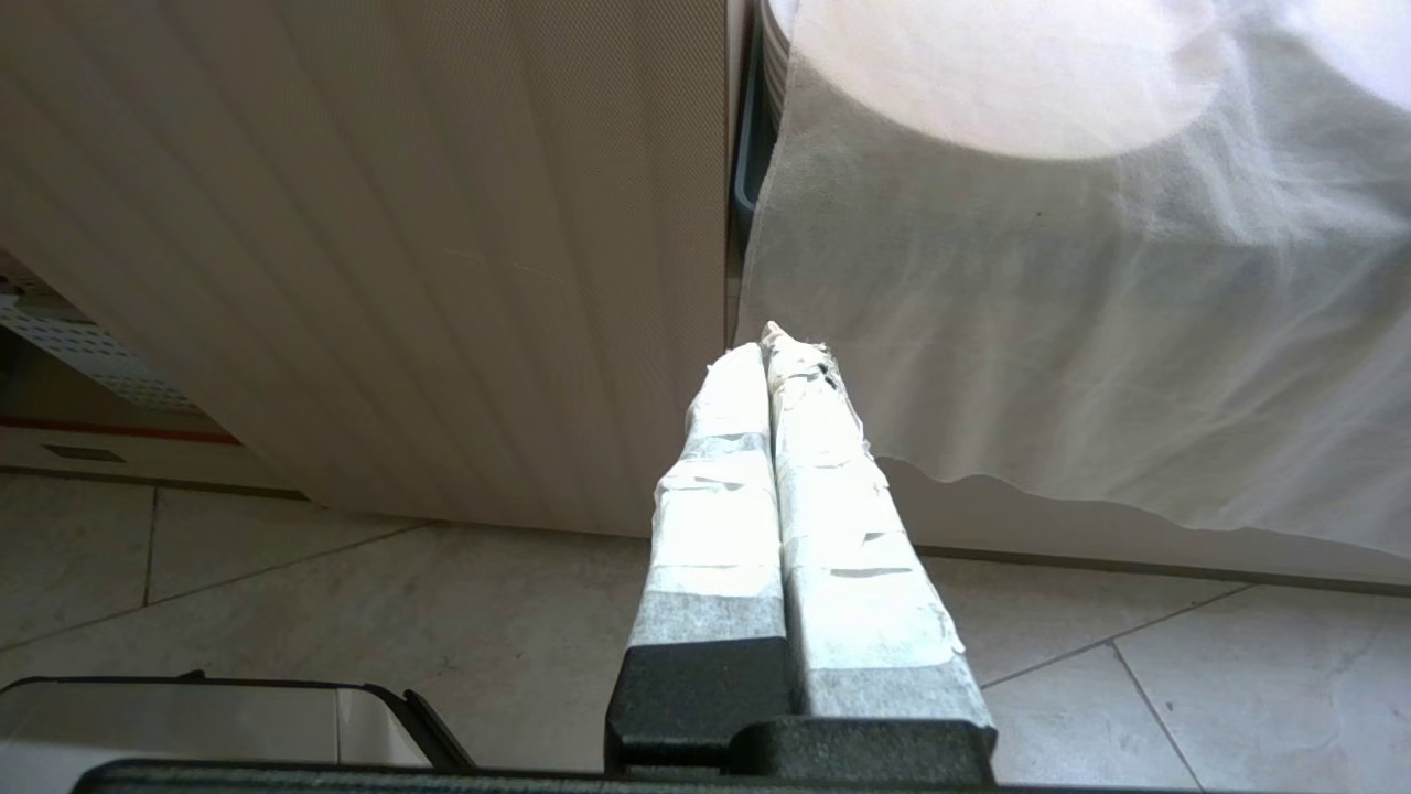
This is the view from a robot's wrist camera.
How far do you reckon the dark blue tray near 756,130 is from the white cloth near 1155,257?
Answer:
19.9 cm
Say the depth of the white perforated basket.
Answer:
62.0 cm
